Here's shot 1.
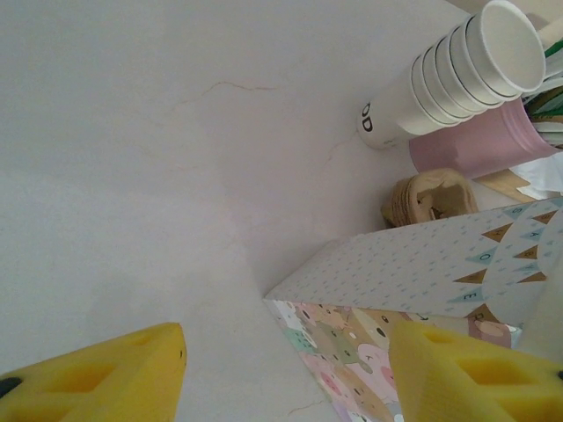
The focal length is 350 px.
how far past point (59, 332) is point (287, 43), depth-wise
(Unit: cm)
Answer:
16.0
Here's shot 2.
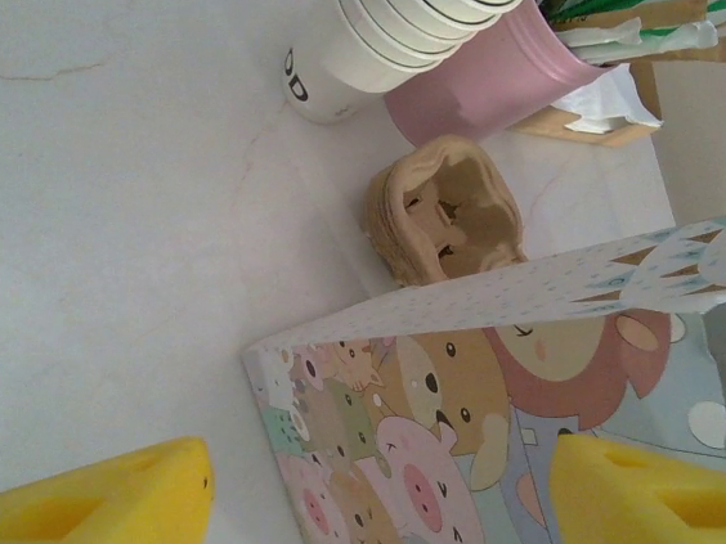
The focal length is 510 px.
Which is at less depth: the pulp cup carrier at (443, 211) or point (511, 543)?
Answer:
point (511, 543)
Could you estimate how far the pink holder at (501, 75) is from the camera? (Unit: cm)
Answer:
34.1
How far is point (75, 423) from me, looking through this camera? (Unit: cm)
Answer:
27.6
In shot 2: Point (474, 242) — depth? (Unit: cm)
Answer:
39.1
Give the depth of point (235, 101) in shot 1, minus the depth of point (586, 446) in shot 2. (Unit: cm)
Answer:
30.7
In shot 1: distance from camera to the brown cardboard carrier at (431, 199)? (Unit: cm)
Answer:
44.1
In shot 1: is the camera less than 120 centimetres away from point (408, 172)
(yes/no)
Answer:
yes
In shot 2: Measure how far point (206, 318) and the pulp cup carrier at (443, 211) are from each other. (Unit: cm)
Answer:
19.0
